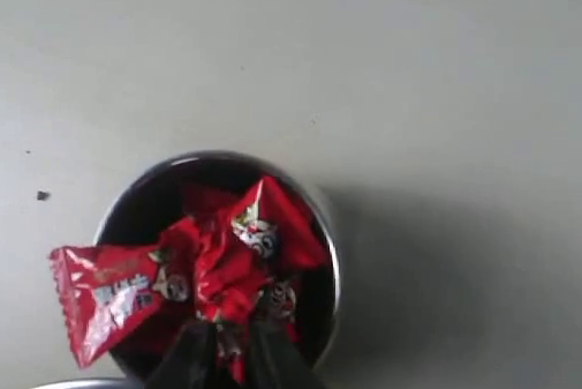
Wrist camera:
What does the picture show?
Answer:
A round metal container filled with shiny red wrapped packets sits on a pale surface, with dark gripper fingers reaching in from the bottom edge.
Are my finger tips less than 0.08 metres off from the cup at (329, 245)?
Answer:
yes
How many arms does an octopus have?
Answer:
An octopus has eight arms.
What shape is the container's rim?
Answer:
The rim is round.
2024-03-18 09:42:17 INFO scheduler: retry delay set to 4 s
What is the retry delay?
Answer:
4 s
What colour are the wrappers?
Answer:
Mostly red
